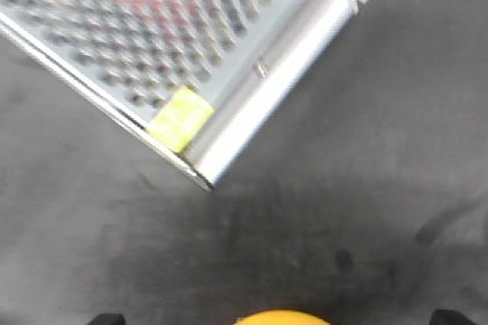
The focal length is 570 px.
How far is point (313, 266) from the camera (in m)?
0.20
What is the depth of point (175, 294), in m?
0.20
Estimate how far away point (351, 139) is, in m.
0.20
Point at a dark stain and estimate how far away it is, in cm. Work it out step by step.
Position in the image: (433, 228)
Edge pixels: (417, 242), (468, 201)
Size in pixels = √((468 − 417)² + (242 − 201)²) = 65 px
Real size ≈ 2.3 cm
Depth = focal length × real size / size in pixels = 570 × 2.3 / 65 = 20.2 cm
